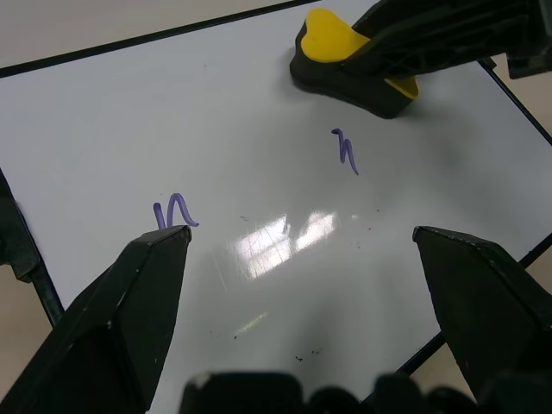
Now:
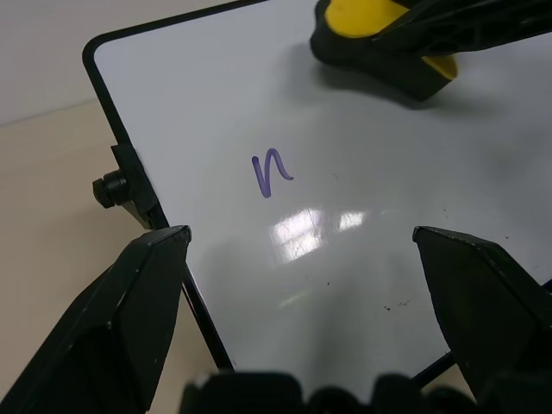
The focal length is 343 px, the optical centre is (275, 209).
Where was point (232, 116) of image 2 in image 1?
[132, 159]
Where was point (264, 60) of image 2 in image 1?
[170, 97]
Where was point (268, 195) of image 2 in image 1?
hidden
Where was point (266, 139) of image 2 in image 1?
[169, 182]
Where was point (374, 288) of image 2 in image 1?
[286, 339]
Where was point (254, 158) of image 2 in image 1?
[156, 204]
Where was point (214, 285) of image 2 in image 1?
hidden
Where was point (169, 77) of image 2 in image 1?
[61, 118]
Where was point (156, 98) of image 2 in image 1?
[45, 142]
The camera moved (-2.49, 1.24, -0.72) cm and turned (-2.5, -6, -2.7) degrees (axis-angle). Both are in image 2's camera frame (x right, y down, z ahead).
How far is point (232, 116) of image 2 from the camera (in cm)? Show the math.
Same point in image 1: (132, 159)
Lens distortion: small
Corrected for the turn = (132, 159) rotated by (2.5, 6, 2.7) degrees = (174, 140)
Parallax in x = 174 - 232 = -58 px
Pixels from centre = 174 - 275 = -101 px
Depth = (focal length × move right - pixels from centre × move ahead) / parallax = (343 × (-2.49) - (-101) × (-0.72)) / (-58) = (-854.07 - 72.72) / (-58) = -926.79 / (-58) = 16.0 cm
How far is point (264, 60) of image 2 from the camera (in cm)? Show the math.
Same point in image 1: (170, 97)
Lens distortion: small
Corrected for the turn = (170, 97) rotated by (2.5, 6, 2.7) degrees = (213, 79)
Parallax in x = 213 - 264 = -51 px
Pixels from centre = 213 - 275 = -62 px
Depth = (focal length × move right - pixels from centre × move ahead) / parallax = (343 × (-2.49) - (-62) × (-0.72)) / (-51) = (-854.07 - 44.64) / (-51) = -898.71 / (-51) = 17.6 cm
